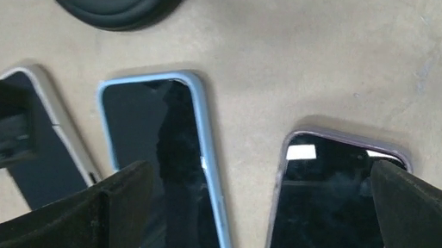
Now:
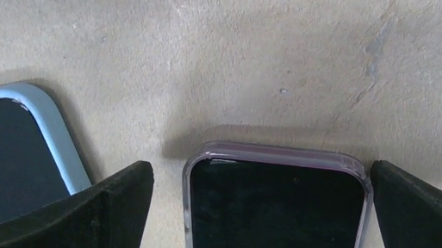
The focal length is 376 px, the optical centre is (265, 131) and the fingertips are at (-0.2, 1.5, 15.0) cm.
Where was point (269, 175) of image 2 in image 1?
[340, 151]
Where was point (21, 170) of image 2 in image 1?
[172, 128]
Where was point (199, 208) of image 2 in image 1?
[289, 170]
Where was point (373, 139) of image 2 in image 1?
[415, 135]
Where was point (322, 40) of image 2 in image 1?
[387, 64]
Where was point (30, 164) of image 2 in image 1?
[179, 124]
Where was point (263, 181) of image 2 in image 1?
[335, 154]
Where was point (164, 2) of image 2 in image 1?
[288, 30]
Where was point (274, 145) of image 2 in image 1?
[345, 131]
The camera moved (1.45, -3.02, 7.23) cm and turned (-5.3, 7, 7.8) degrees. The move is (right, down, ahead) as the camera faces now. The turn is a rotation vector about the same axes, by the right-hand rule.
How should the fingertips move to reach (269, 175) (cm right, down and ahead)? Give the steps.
Match in image 1: (340, 151)
Lens distortion: small
Without the rotation = (340, 151) rotated by (5.3, -7, -7.8) degrees = (293, 109)
Parallax in y = 109 − 175 = -66 px
Pixels from centre = 109 − 131 = -22 px
Depth = (focal length × move down − pixels from centre × move ahead) ÷ parallax = (376 × (-3.02) − (-22) × 7.23) ÷ (-66) = (-1135.52 − (-159.06)) ÷ (-66) = -976.46 ÷ (-66) = 14.8 cm
Right of the camera = (x − centre x) × depth ÷ focal length = (269 − 265) × 14.8 ÷ 376 = 0.2 cm
Down from the camera = (y − centre y) × depth ÷ focal length = (175 − 131) × 14.8 ÷ 376 = 1.7 cm
Offset = (right, down, depth) − fingertips = (0.2, 1.7, 14.8) − (-0.2, 1.5, 15.0) = (0.4, 0.2, -0.2) cm
Would the fingertips close on that exact spot? yes
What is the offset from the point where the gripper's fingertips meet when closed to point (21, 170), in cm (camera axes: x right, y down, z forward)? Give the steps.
Match in image 1: (172, 128)
Lens distortion: small
Without the rotation = (172, 128) rotated by (5.3, -7, -7.8) degrees = (119, 109)
Parallax in x = 119 − 21 = 98 px
Pixels from centre = 119 − 265 = -146 px
Depth = (focal length × move right − pixels from centre × move ahead) ÷ parallax = (376 × 1.45 − (-146) × 7.23) ÷ 98 = (545.2 − (-1055.58)) ÷ 98 = 1600.78 ÷ 98 = 16.3 cm
Right of the camera ≈ -10.7 cm
Down from the camera ≈ 1.8 cm
Offset = (right, down, depth) − fingertips = (-10.7, 1.8, 16.3) − (-0.2, 1.5, 15.0) = (-10.5, 0.3, 1.3) cm
Would the fingertips close on that exact spot? no
